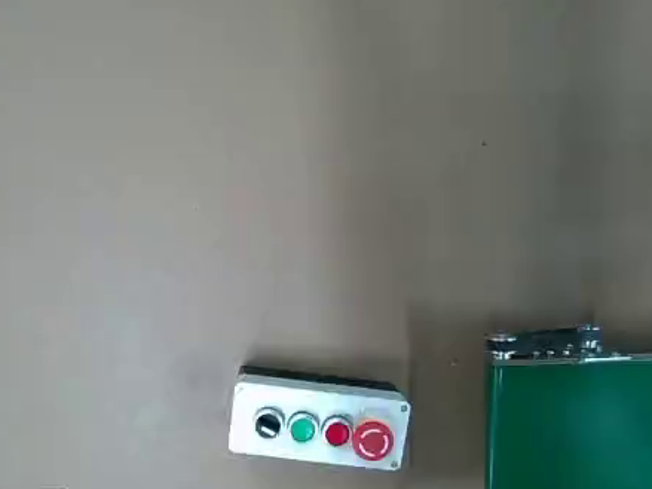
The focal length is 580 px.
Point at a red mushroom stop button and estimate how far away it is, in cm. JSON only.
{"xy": [375, 439], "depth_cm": 54.0}
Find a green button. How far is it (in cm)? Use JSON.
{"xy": [302, 425], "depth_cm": 54.8}
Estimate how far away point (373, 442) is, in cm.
54.0
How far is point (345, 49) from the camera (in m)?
0.567
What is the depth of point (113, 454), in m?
0.630
